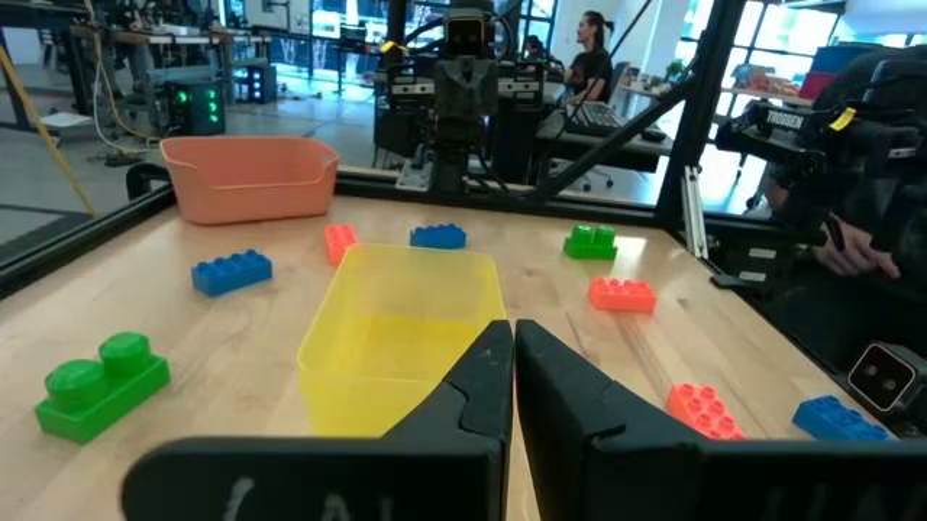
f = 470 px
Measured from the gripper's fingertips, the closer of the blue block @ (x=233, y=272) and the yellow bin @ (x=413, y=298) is the yellow bin.
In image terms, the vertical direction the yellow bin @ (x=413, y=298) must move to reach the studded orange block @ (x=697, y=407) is down.
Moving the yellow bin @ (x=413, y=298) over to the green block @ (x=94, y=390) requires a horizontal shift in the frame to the left.
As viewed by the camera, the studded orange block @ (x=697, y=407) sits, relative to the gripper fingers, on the right.
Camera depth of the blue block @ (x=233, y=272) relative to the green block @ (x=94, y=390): farther.
